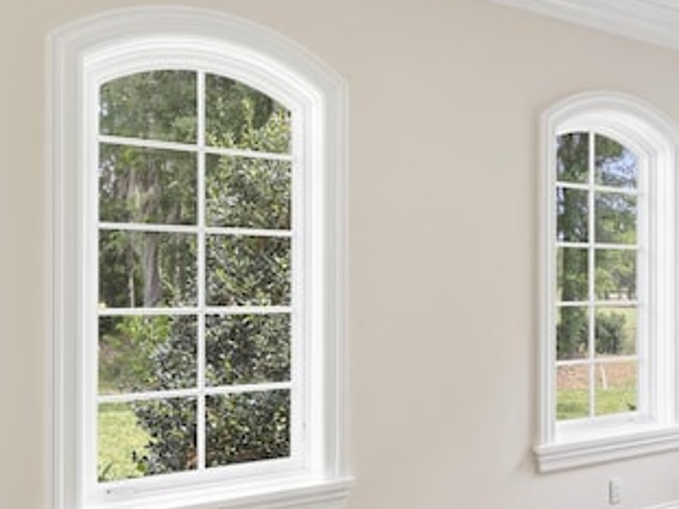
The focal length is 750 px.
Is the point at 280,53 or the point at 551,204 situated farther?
the point at 551,204

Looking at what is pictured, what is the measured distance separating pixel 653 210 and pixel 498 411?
1.51 metres

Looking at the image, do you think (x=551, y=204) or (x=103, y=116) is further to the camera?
(x=551, y=204)

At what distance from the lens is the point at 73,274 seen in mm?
2614

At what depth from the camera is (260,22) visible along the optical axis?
2.91m

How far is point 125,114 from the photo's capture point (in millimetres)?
2840

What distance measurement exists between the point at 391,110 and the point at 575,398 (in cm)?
175

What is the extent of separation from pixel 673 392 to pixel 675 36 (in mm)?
1925

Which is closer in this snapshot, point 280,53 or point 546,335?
point 280,53

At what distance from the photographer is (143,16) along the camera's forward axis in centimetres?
270

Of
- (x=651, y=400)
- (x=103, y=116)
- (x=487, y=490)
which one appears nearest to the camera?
(x=103, y=116)

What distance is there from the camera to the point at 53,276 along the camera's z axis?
8.48 ft

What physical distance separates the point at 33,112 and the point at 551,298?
2260 millimetres

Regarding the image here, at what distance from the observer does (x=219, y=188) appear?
2.98 meters

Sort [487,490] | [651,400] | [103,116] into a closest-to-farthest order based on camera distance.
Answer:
[103,116] < [487,490] < [651,400]

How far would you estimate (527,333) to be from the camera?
3.42 meters

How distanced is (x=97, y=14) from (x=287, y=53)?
26.0 inches

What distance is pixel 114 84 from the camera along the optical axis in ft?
9.29

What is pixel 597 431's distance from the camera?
146 inches

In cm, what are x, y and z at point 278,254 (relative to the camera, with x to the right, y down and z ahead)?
(-23, 0, 307)

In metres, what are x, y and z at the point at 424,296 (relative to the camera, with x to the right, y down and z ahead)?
(0.37, 0.18, 3.17)

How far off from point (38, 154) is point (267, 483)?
1422 millimetres

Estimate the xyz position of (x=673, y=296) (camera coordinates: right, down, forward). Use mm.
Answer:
(1814, 226, 3869)
